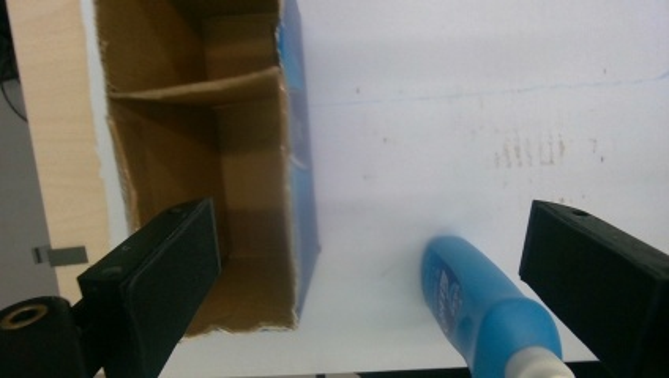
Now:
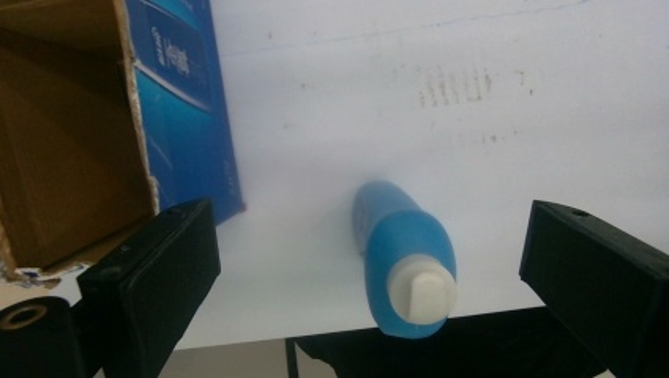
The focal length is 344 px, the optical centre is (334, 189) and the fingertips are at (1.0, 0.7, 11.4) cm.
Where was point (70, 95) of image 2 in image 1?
[187, 150]
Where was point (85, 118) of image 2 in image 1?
[195, 169]
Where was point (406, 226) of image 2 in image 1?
[518, 316]
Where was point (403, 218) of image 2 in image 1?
[514, 306]
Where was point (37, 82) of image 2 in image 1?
[169, 146]
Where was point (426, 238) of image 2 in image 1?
[539, 330]
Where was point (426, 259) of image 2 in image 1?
[547, 355]
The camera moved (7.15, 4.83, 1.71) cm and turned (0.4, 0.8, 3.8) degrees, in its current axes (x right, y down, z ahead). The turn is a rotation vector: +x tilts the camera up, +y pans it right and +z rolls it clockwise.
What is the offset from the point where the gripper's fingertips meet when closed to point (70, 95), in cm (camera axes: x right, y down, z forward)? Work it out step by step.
Same point in image 1: (187, 150)
Lens distortion: small
Without the rotation = (187, 150) rotated by (-0.4, -0.8, -3.8) degrees = (179, 162)
Shift in x = 179 - 70 = 109 px
Pixels from centre = 179 - 334 = -155 px
Depth = (focal length * move right - pixels from centre * move ahead) / shift = (344 * 7.15 - (-155) * 1.71) / 109 = (2459.6 - (-265.05)) / 109 = 2724.65 / 109 = 25.0 cm
Right of the camera ≈ -19.5 cm
Down from the camera ≈ -7.0 cm
Offset = (right, down, depth) - fingertips = (-19.5, -7.0, 25.0) - (1.0, 0.7, 11.4) = (-20.5, -7.7, 13.6) cm
Would the fingertips close on that exact spot? no
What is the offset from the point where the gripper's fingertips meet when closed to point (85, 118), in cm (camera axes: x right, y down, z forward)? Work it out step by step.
Same point in image 1: (195, 169)
Lens distortion: small
Without the rotation = (195, 169) rotated by (-0.4, -0.8, -3.8) degrees = (188, 181)
Shift in x = 188 - 85 = 103 px
Pixels from centre = 188 - 334 = -146 px
Depth = (focal length * move right - pixels from centre * move ahead) / shift = (344 * 7.15 - (-146) * 1.71) / 103 = (2459.6 - (-249.66)) / 103 = 2709.26 / 103 = 26.3 cm
Right of the camera ≈ -19.3 cm
Down from the camera ≈ -5.5 cm
Offset = (right, down, depth) - fingertips = (-19.3, -5.5, 26.3) - (1.0, 0.7, 11.4) = (-20.3, -6.2, 14.9) cm
Would the fingertips close on that exact spot? no
